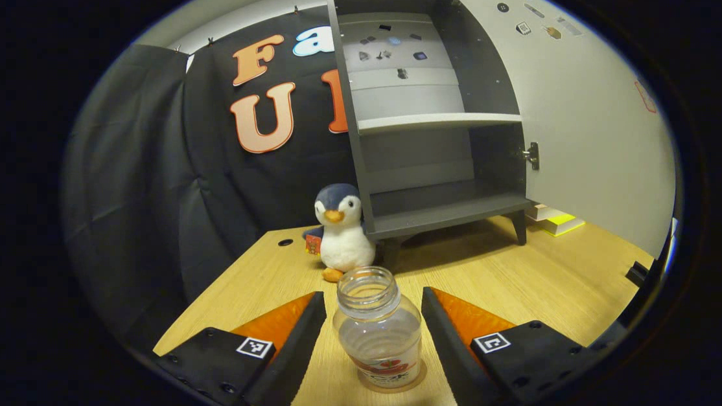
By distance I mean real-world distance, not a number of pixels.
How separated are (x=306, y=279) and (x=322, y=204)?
0.217 m

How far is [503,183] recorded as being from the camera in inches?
17.23

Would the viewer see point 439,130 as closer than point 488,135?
No

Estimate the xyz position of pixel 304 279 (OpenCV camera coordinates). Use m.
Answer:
(-0.138, 0.209, 0.456)

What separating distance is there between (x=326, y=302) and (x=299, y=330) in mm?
307

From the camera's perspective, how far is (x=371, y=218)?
1.191ft

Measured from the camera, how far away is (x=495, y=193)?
1.359ft

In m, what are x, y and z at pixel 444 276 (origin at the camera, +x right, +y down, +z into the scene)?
(0.174, 0.175, 0.381)

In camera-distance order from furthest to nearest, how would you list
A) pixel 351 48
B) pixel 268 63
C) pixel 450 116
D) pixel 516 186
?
pixel 268 63 → pixel 351 48 → pixel 516 186 → pixel 450 116

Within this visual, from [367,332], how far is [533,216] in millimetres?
534

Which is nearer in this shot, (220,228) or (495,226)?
(495,226)

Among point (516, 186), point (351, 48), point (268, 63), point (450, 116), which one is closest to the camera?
point (450, 116)

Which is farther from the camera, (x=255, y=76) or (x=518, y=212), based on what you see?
(x=255, y=76)

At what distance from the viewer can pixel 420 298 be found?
1.106ft

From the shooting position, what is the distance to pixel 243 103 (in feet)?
2.389

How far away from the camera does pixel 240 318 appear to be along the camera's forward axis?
0.312m

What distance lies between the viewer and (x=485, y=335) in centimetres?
7.0

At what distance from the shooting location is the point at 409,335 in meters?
0.120

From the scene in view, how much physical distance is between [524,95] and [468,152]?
1.039 feet

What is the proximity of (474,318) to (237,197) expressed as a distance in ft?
3.420

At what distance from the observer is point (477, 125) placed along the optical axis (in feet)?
1.410

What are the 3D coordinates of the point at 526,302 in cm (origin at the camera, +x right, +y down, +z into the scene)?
(28.2, 19.6, 22.8)

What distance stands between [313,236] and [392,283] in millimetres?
363
